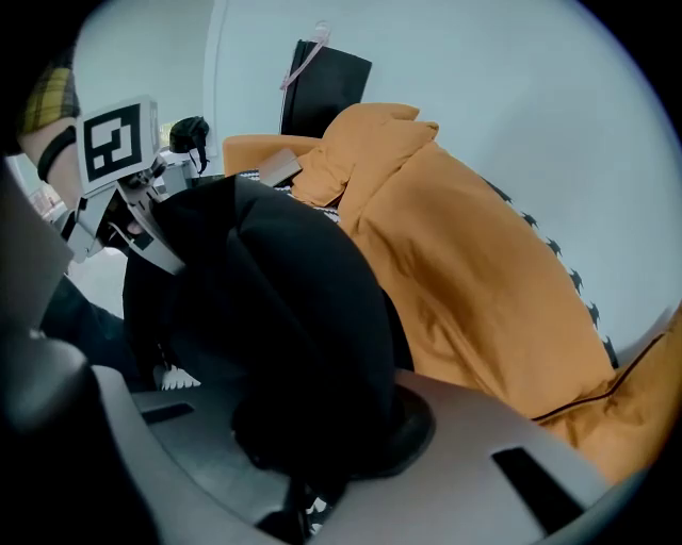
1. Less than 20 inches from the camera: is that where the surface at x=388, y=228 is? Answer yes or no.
Yes
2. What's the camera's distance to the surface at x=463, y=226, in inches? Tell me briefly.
6.7 inches.
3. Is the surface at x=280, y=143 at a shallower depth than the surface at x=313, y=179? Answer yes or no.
No
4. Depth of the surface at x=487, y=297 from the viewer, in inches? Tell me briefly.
That's 5.6 inches.
